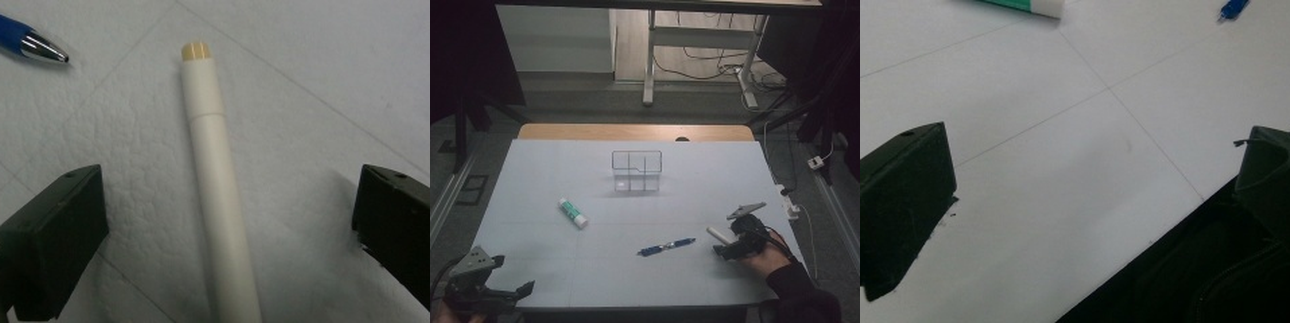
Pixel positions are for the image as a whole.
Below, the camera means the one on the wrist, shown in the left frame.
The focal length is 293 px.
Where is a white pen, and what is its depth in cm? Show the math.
Position in the image: (217, 182)
Edge pixels: (198, 187), (235, 180)
Span in pixels = sqrt((235 - 198)^2 + (187 - 180)^2) = 38 px
Actual span: about 1.3 cm
Distance from the camera = focal length * actual span / span in pixels = 293 * 1.3 / 38 = 10.0 cm
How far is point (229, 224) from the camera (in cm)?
9.5
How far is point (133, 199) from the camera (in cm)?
10.5
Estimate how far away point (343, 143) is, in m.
0.108
